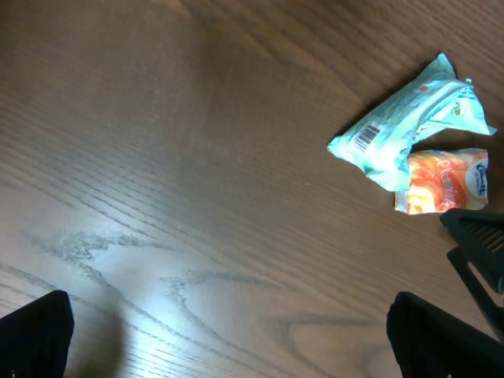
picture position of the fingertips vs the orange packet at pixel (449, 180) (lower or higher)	lower
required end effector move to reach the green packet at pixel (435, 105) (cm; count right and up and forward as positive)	16, 2, 19
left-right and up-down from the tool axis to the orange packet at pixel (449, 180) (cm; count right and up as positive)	19, -5
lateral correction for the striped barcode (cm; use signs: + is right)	12
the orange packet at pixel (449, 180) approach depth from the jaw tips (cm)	19
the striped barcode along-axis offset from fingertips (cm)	20
